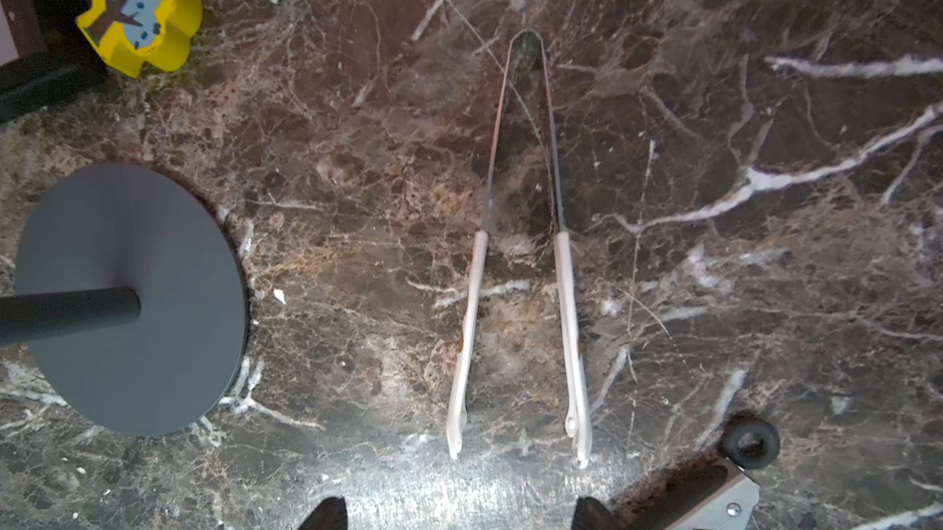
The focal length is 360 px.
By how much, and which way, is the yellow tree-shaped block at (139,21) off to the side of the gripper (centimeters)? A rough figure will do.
Left 15 centimeters.
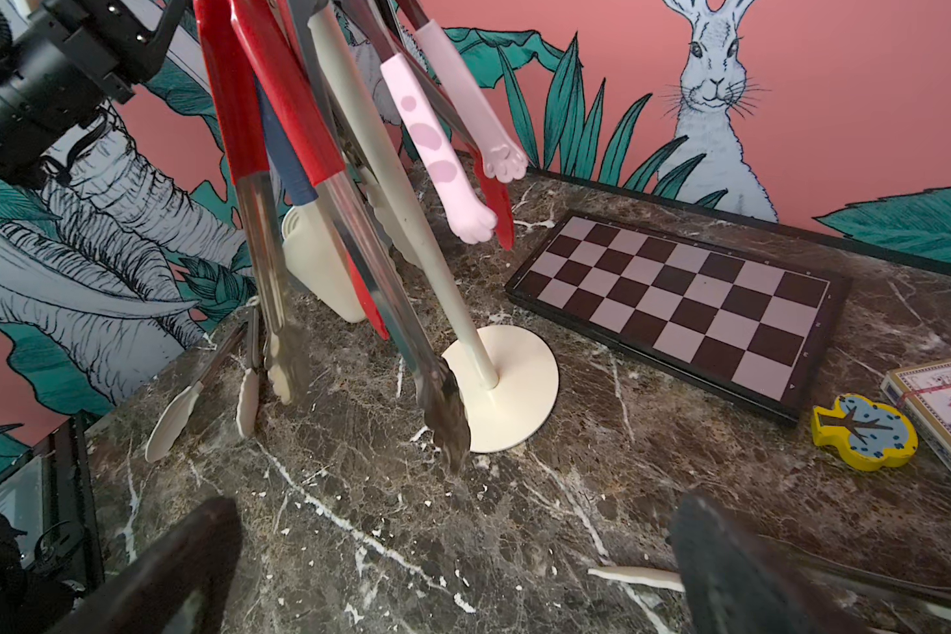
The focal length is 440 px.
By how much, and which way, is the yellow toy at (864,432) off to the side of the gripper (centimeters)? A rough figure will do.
Right 30 centimeters.
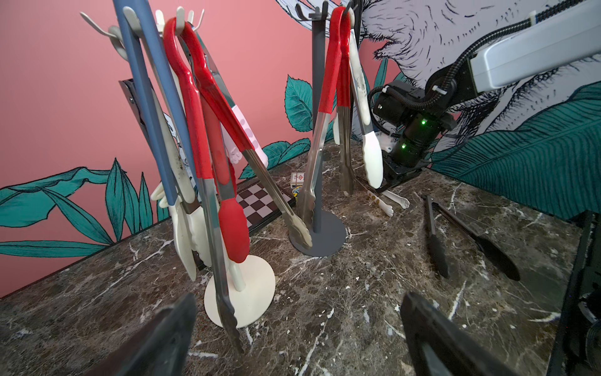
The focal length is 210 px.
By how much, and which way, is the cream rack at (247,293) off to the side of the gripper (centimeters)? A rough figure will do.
Left 9 centimeters.
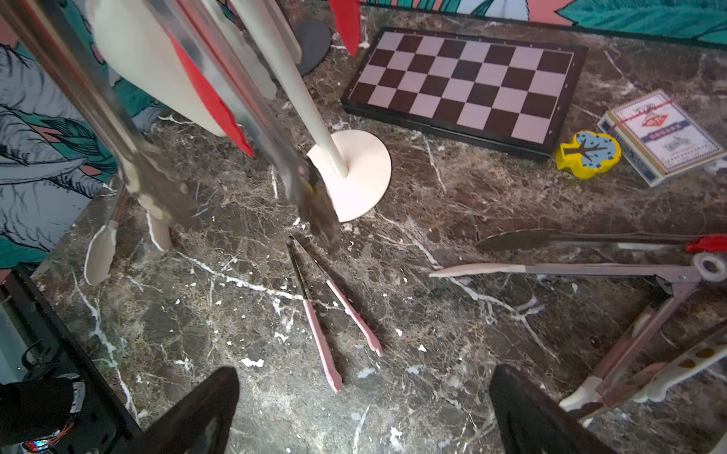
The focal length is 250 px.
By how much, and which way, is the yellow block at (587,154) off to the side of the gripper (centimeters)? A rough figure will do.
Right 25 centimeters.
